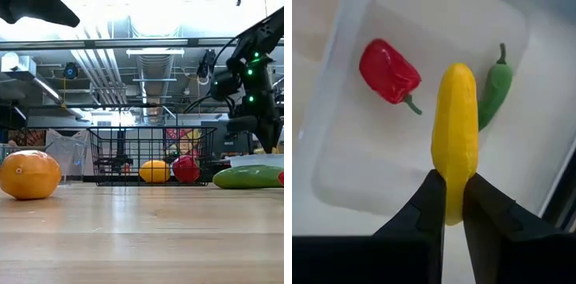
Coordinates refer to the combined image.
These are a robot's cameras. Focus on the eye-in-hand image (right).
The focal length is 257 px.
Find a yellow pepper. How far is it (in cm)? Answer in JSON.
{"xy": [453, 135], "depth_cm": 9.4}
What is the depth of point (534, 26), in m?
0.181
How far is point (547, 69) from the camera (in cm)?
19.4
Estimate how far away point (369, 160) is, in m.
0.173
